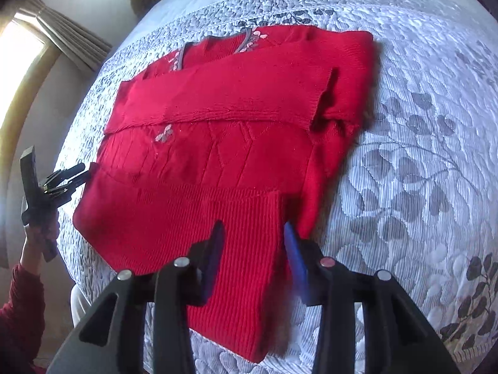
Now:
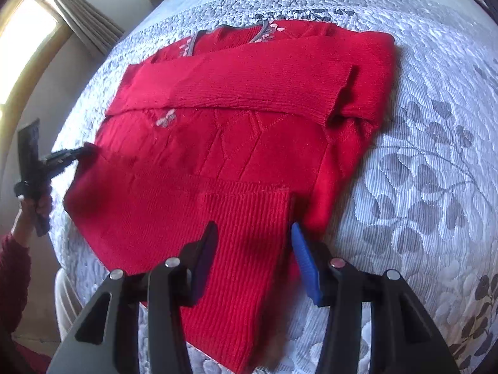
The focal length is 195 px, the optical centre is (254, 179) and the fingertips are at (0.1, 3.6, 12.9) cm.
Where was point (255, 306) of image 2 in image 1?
[259, 296]
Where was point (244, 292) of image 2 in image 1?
[249, 285]
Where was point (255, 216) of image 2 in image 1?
[253, 218]
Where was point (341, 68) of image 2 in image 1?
[322, 72]
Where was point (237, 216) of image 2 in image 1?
[238, 219]
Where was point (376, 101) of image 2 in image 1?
[355, 102]
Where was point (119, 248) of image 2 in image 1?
[131, 257]
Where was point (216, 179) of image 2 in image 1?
[216, 187]
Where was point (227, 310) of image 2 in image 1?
[235, 302]
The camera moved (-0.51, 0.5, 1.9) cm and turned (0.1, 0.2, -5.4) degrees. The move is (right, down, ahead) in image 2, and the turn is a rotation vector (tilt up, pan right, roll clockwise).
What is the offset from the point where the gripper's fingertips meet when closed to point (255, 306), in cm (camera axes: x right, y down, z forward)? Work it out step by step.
Match in image 1: (259, 296)
Lens distortion: too large to triangulate
Depth ≈ 11.3 cm
Right of the camera ≈ 0.1 cm
Down from the camera ≈ 8.7 cm
Offset = (right, down, depth) − fingertips = (0.1, 8.7, 11.3) − (0.1, 3.6, 12.9) = (0.0, 5.1, -1.6) cm
Would the fingertips close on that exact spot? no
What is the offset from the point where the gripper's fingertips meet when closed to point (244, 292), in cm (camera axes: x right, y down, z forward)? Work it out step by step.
Match in image 1: (249, 285)
Lens distortion: too large to triangulate
Depth ≈ 11.8 cm
Right of the camera ≈ -0.7 cm
Down from the camera ≈ 7.8 cm
Offset = (right, down, depth) − fingertips = (-0.7, 7.8, 11.8) − (0.1, 3.6, 12.9) = (-0.8, 4.2, -1.1) cm
Would the fingertips close on that exact spot? no
